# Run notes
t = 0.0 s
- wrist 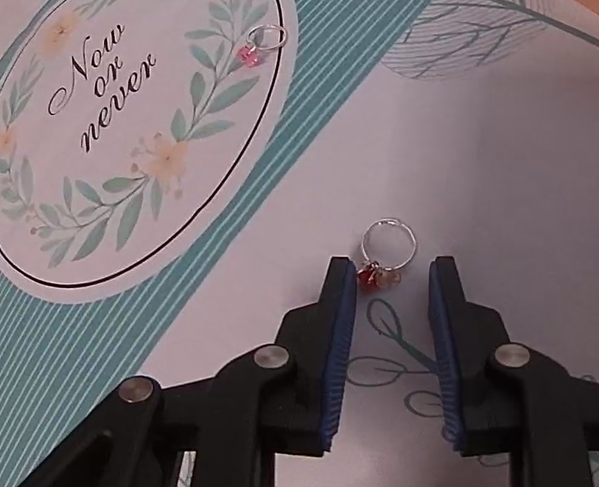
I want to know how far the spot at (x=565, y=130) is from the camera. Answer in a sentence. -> The spot at (x=565, y=130) is at a depth of 12.7 centimetres.
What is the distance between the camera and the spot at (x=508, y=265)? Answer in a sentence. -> The distance between the lens and the spot at (x=508, y=265) is 12.4 centimetres.
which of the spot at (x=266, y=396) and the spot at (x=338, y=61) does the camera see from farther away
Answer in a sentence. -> Of the two, the spot at (x=266, y=396) and the spot at (x=338, y=61), the farther is the spot at (x=338, y=61).
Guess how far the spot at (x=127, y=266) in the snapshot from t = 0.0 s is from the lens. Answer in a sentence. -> The scene depth at the spot at (x=127, y=266) in the snapshot from t = 0.0 s is 16.4 centimetres.
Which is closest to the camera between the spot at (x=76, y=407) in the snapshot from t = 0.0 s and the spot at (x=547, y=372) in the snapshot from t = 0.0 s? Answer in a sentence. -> For the spot at (x=76, y=407) in the snapshot from t = 0.0 s versus the spot at (x=547, y=372) in the snapshot from t = 0.0 s, closer to the camera is the spot at (x=547, y=372) in the snapshot from t = 0.0 s.
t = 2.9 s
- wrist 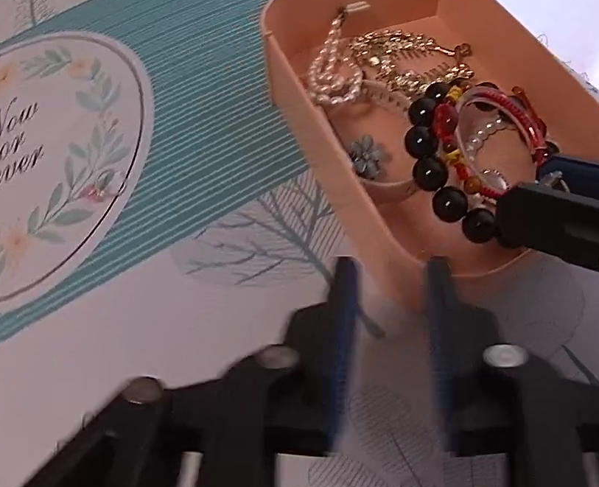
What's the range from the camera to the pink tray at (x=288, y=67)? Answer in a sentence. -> The pink tray at (x=288, y=67) lies at roughly 18.4 centimetres from the camera.
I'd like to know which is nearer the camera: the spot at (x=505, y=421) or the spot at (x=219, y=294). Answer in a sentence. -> Of the spot at (x=505, y=421) and the spot at (x=219, y=294), the camera is closer to the spot at (x=505, y=421).
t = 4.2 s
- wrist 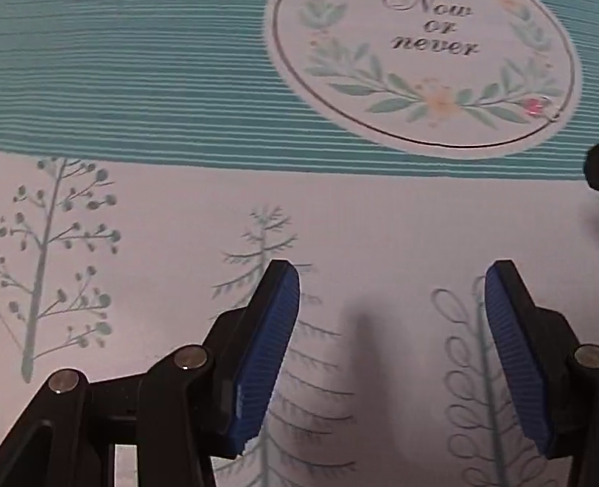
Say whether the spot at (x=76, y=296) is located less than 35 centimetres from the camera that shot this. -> yep
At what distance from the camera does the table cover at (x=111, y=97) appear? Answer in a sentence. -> From the lens, the table cover at (x=111, y=97) is about 21.9 centimetres away.
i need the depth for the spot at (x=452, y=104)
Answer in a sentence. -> The spot at (x=452, y=104) lies at roughly 21.6 centimetres from the camera.
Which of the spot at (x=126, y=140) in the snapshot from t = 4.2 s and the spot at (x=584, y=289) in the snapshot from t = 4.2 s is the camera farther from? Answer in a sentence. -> Of the spot at (x=126, y=140) in the snapshot from t = 4.2 s and the spot at (x=584, y=289) in the snapshot from t = 4.2 s, the one with the larger depth is the spot at (x=126, y=140) in the snapshot from t = 4.2 s.
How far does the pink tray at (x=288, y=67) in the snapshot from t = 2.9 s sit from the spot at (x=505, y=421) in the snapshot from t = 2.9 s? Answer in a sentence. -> The segment joining the spot at (x=505, y=421) in the snapshot from t = 2.9 s and the pink tray at (x=288, y=67) in the snapshot from t = 2.9 s has a length of 16.3 centimetres.
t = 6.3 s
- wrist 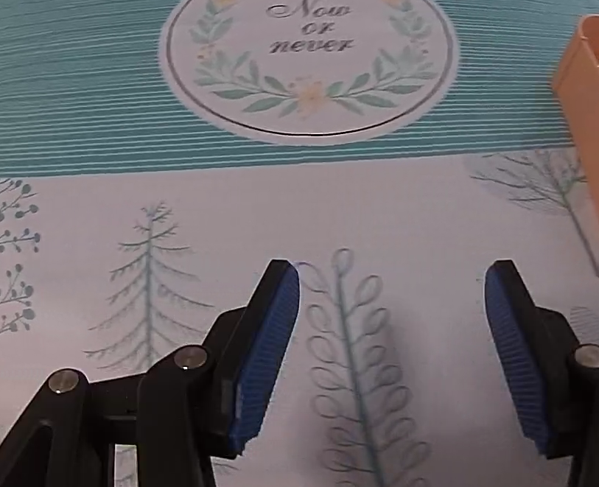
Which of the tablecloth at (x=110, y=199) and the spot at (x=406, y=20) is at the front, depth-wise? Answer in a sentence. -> Between the spot at (x=406, y=20) and the tablecloth at (x=110, y=199), the nearer to the camera turns out to be the tablecloth at (x=110, y=199).
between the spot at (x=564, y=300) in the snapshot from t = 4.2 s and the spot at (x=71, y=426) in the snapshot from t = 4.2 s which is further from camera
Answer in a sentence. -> Comparing how far the spot at (x=564, y=300) in the snapshot from t = 4.2 s and the spot at (x=71, y=426) in the snapshot from t = 4.2 s are from the camera, the farther is the spot at (x=564, y=300) in the snapshot from t = 4.2 s.
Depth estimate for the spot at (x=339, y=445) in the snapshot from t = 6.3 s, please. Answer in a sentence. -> The spot at (x=339, y=445) in the snapshot from t = 6.3 s is at a depth of 16.7 centimetres.
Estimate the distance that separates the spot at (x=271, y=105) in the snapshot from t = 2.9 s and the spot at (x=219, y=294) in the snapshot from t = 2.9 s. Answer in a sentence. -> The actual distance between the spot at (x=271, y=105) in the snapshot from t = 2.9 s and the spot at (x=219, y=294) in the snapshot from t = 2.9 s is close to 10.7 centimetres.
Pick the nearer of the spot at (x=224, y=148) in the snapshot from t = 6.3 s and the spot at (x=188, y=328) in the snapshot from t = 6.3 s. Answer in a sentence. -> Looking at the spot at (x=224, y=148) in the snapshot from t = 6.3 s and the spot at (x=188, y=328) in the snapshot from t = 6.3 s, what sits nearer the lens is the spot at (x=188, y=328) in the snapshot from t = 6.3 s.
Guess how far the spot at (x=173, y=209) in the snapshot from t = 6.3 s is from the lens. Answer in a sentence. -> The spot at (x=173, y=209) in the snapshot from t = 6.3 s appears at a camera distance of 21.5 centimetres.
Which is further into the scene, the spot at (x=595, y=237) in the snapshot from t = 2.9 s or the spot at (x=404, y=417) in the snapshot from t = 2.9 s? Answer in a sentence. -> Given the spot at (x=595, y=237) in the snapshot from t = 2.9 s and the spot at (x=404, y=417) in the snapshot from t = 2.9 s, the farther one from the lens is the spot at (x=404, y=417) in the snapshot from t = 2.9 s.
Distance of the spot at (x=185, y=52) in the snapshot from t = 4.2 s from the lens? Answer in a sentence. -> The camera sees the spot at (x=185, y=52) in the snapshot from t = 4.2 s at a depth of 23.3 centimetres.
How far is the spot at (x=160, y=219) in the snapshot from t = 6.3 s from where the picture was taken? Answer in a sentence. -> Along the camera's viewing axis, the spot at (x=160, y=219) in the snapshot from t = 6.3 s is 21.3 centimetres out.
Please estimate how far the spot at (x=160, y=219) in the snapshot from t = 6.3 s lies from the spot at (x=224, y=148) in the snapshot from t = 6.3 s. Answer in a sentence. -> The distance of the spot at (x=160, y=219) in the snapshot from t = 6.3 s from the spot at (x=224, y=148) in the snapshot from t = 6.3 s is about 5.1 centimetres.
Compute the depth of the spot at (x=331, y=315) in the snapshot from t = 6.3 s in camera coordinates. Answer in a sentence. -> The camera is separated from the spot at (x=331, y=315) in the snapshot from t = 6.3 s by 19.2 centimetres.
